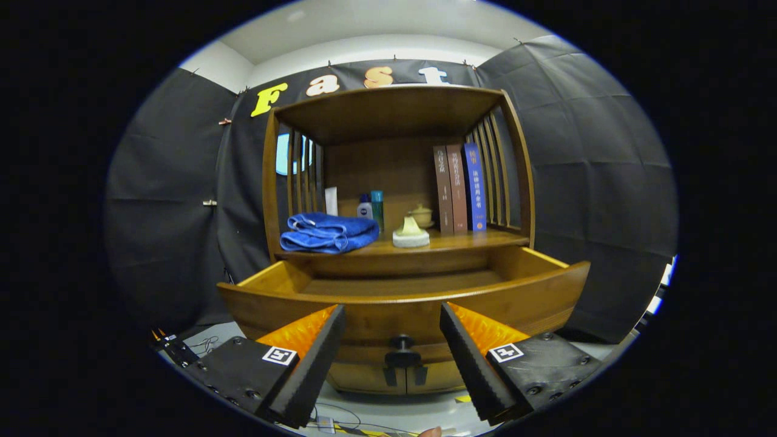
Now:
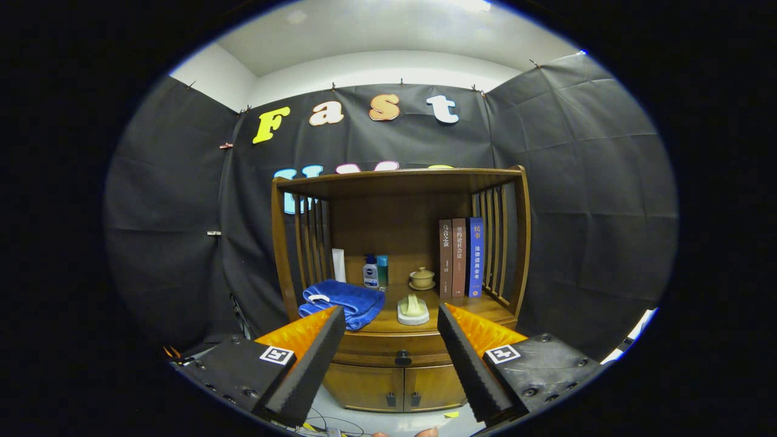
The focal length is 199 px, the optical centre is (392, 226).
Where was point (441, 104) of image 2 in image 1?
[433, 74]
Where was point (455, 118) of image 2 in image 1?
[448, 85]
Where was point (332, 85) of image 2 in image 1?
[328, 62]
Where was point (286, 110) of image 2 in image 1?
[284, 86]
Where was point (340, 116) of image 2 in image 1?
[336, 86]
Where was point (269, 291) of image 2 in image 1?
[263, 261]
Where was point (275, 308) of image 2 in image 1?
hidden
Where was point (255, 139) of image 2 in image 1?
[253, 113]
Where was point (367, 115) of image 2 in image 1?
[362, 84]
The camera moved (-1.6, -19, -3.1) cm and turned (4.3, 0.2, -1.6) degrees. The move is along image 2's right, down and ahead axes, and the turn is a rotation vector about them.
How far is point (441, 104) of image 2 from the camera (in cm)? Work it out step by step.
Same point in image 1: (433, 74)
Lens distortion: too large to triangulate
Estimated depth ≈ 112.3 cm
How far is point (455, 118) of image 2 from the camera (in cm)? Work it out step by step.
Same point in image 1: (448, 85)
Lens distortion: too large to triangulate
Estimated depth ≈ 112.3 cm
